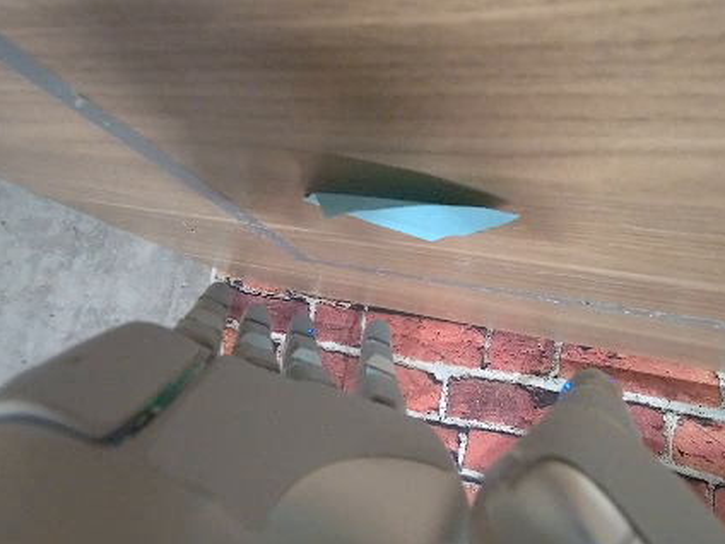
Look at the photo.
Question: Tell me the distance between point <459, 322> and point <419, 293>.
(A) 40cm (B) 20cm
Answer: (B) 20cm

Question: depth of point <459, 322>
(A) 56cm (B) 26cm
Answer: (A) 56cm

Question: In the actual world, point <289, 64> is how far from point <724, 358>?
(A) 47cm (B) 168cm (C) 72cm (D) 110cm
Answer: (A) 47cm

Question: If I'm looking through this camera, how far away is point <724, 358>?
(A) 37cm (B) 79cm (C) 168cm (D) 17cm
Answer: (A) 37cm

